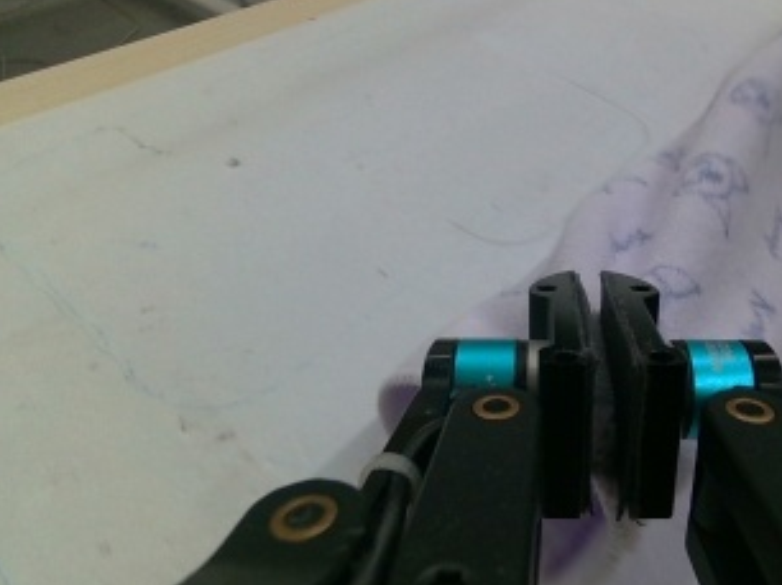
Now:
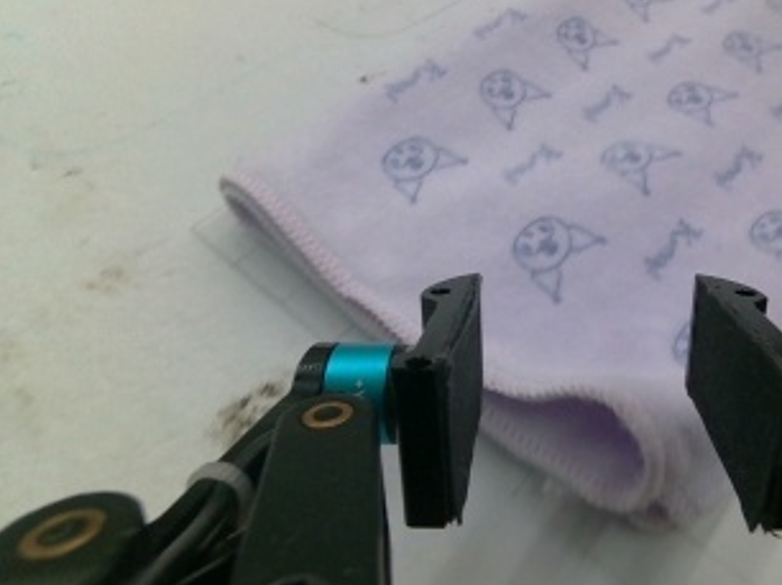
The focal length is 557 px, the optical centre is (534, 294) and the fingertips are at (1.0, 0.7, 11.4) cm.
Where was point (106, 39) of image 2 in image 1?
[242, 247]
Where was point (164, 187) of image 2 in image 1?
[326, 456]
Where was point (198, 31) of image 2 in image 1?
[335, 237]
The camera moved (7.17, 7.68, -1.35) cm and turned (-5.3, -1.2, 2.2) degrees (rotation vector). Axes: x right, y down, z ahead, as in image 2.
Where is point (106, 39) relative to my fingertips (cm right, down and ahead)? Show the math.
Match in image 1: (242, 247)
Lens distortion: small
With the camera's turn undone = (242, 247) rotated by (5.3, 1.2, -2.2) degrees = (251, 206)
Disparity in y = 206 − 39 = 167 px
Pixels from centre = 206 − 294 = -88 px
Depth = (focal length × move down − pixels from centre × move ahead) / disparity = (557 × 7.68 − (-88) × (-1.35)) / 167 = (4277.76 − 118.8) / 167 = 4158.96 / 167 = 24.9 cm
Right of the camera ≈ -19.4 cm
Down from the camera ≈ -11.5 cm
Offset = (right, down, depth) − fingertips = (-19.4, -11.5, 24.9) − (1.0, 0.7, 11.4) = (-20.4, -12.2, 13.5) cm
Would closing now pinch that exact spot? no
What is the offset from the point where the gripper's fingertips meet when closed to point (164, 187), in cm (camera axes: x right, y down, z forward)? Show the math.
Match in image 1: (326, 456)
Lens distortion: small
With the camera's turn undone = (326, 456) rotated by (5.3, 1.2, -2.2) degrees = (349, 408)
Disparity in y = 408 − 187 = 221 px
Pixels from centre = 408 − 294 = 114 px
Depth = (focal length × move down − pixels from centre × move ahead) / disparity = (557 × 7.68 − 114 × (-1.35)) / 221 = (4277.76 − (-153.9)) / 221 = 4431.66 / 221 = 20.1 cm
Right of the camera = (x − centre x) × depth / focal length = (164 − 534) × 20.1 / 557 = -13.4 cm
Down from the camera = (y − centre y) × depth / focal length = (187 − 294) × 20.1 / 557 = -3.9 cm
Offset = (right, down, depth) − fingertips = (-13.4, -3.9, 20.1) − (1.0, 0.7, 11.4) = (-14.4, -4.6, 8.7) cm
Would closing now pinch that exact spot? no
